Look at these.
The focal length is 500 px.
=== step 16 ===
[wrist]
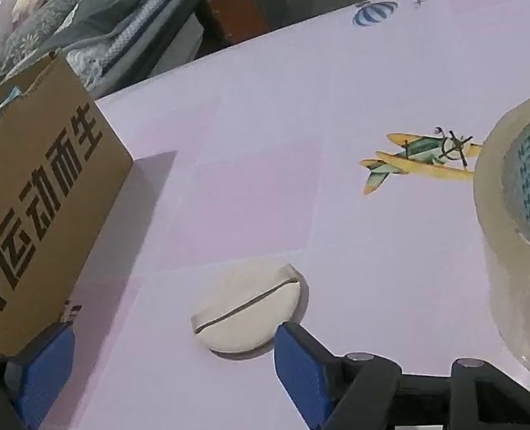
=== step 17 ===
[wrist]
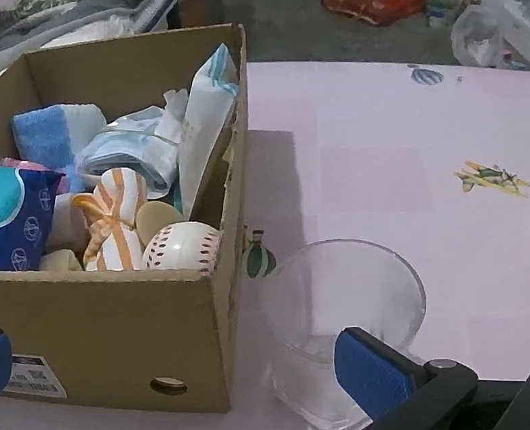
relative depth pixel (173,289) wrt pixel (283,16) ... -201 cm
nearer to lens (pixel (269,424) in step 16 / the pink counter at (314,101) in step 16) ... Pixel (269,424) in step 16
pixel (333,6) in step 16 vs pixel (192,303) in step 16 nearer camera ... Pixel (192,303) in step 16
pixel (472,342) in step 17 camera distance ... 29 cm
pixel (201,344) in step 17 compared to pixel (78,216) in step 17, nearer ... Pixel (201,344) in step 17
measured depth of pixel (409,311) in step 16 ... 19 cm
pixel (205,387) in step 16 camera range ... 20 cm
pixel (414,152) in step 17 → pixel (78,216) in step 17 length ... 30 cm
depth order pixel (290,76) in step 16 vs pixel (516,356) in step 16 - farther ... Pixel (290,76) in step 16
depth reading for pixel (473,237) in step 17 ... 36 cm
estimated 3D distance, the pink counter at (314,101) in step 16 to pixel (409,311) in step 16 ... 19 cm
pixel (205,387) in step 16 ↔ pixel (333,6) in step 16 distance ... 182 cm
